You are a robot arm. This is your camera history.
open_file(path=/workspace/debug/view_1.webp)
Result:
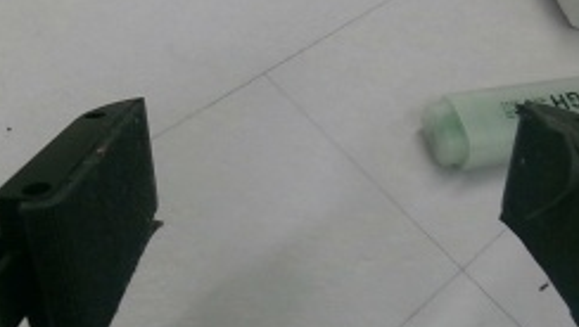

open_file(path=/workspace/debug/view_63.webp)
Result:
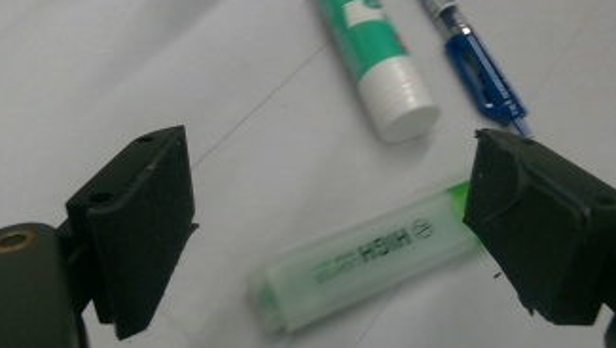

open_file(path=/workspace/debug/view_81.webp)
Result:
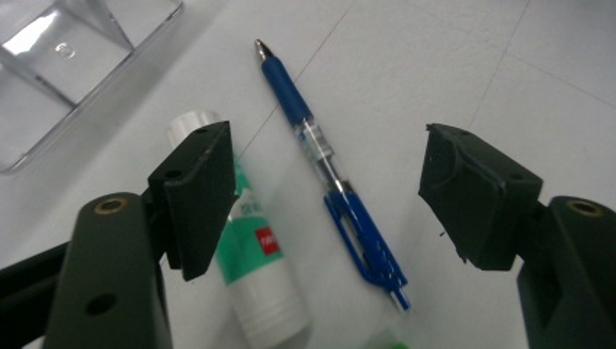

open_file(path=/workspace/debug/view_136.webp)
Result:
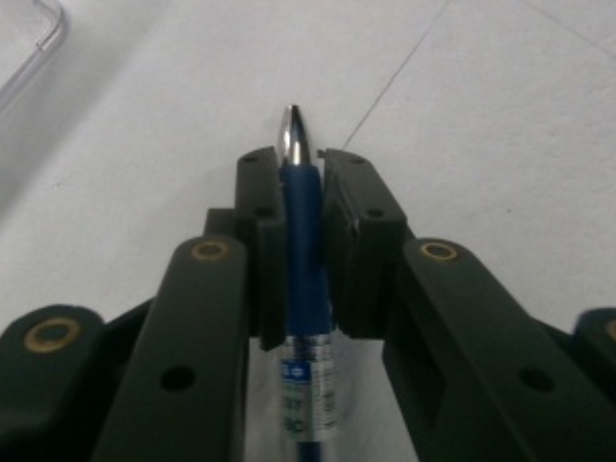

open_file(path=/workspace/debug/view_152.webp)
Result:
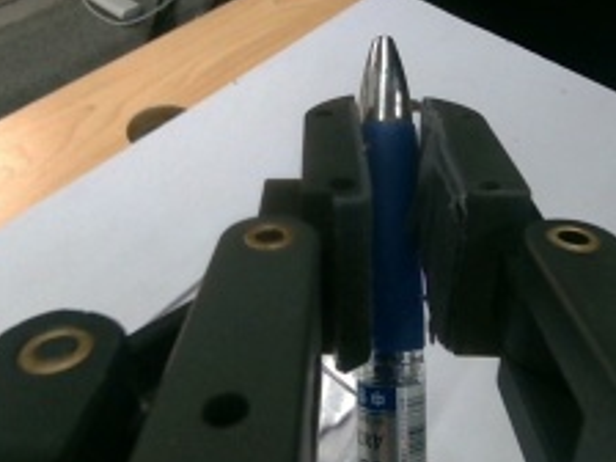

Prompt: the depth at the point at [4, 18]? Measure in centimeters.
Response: About 158.9 cm

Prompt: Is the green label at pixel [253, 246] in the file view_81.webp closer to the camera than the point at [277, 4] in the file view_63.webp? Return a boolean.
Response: True

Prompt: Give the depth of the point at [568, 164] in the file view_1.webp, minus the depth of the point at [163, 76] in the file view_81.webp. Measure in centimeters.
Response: -7.7 cm

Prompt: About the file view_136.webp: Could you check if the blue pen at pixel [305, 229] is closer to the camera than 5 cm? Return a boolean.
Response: False

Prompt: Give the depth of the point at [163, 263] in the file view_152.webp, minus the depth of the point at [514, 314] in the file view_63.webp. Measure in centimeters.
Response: 17.0 cm

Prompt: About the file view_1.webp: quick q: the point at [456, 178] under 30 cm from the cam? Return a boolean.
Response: True

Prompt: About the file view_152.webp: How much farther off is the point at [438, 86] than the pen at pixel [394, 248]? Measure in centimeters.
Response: About 33.2 cm

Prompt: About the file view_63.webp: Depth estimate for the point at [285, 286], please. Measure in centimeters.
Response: About 13.5 cm

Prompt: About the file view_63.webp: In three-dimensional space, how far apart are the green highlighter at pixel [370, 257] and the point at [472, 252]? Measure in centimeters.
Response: About 4.5 cm

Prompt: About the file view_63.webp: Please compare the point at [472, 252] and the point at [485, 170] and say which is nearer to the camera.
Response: The point at [485, 170]

